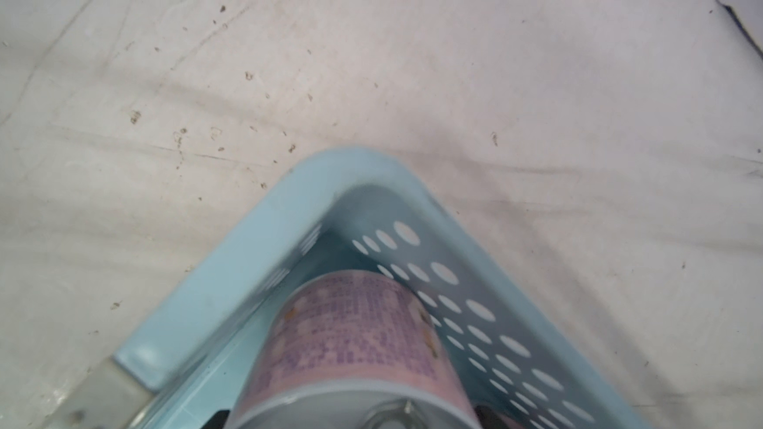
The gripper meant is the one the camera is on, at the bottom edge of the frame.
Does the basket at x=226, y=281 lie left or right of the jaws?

Left.

